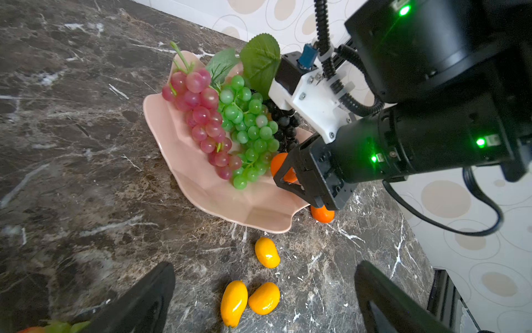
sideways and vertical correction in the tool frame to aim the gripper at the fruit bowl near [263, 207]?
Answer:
0.2 cm to the right, 6.9 cm down.
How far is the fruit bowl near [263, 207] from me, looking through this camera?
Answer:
Around 24.8 cm.
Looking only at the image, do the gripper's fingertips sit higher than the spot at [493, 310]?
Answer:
Yep.
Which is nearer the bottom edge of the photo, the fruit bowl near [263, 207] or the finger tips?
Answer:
The finger tips.
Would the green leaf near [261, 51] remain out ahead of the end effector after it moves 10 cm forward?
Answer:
yep
